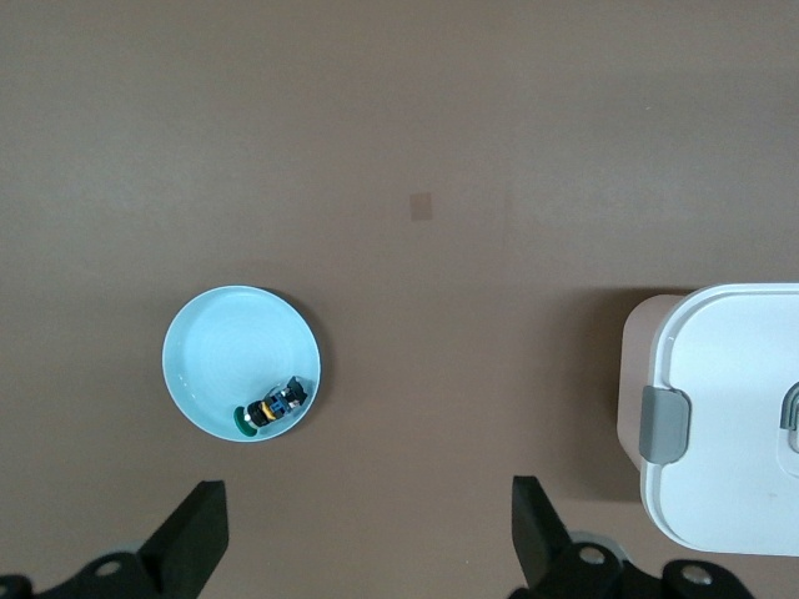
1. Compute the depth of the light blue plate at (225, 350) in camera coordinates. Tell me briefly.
The depth of the light blue plate at (225, 350) is 571 mm.
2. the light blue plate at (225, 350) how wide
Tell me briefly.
The width across the light blue plate at (225, 350) works out to 184 mm.
